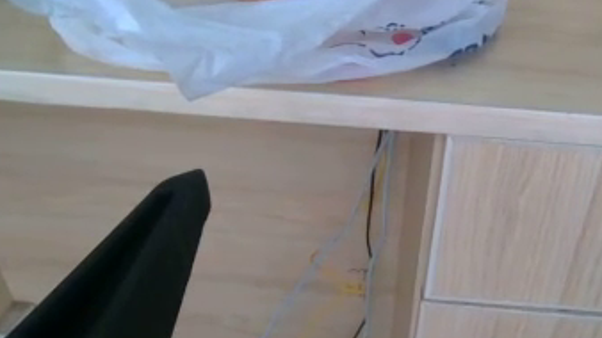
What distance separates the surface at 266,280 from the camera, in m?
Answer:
Somewhere near 1.125m.
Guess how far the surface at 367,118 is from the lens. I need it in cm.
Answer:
Looks like 35.2cm.
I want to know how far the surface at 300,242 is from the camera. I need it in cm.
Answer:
Somewhere near 105.1cm.
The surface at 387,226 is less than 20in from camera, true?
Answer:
No
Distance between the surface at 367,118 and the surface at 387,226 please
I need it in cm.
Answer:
It comes to 65.3cm.
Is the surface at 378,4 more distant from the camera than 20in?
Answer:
No
